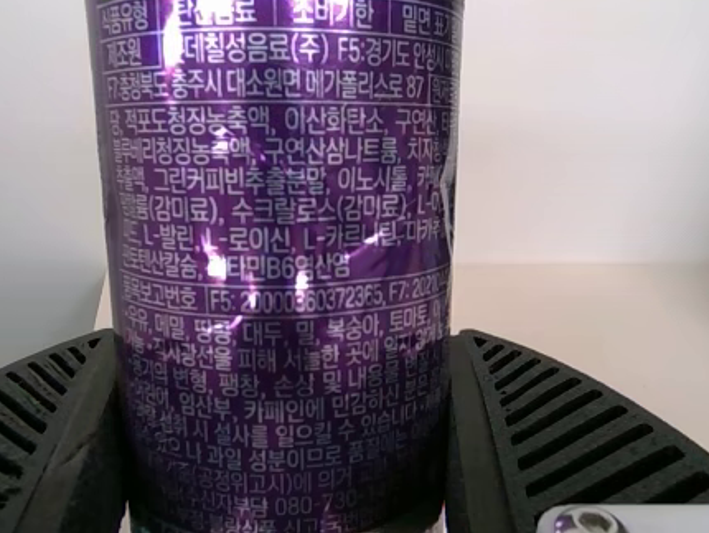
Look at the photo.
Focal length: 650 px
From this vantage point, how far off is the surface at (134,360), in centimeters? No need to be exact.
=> 10 cm
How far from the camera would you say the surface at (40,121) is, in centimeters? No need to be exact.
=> 37 cm
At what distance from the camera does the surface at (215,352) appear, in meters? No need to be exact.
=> 0.09 m
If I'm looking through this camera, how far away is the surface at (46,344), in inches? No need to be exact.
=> 20 in
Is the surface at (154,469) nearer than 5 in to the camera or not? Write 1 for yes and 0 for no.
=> 1
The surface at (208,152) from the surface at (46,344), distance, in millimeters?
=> 495 mm
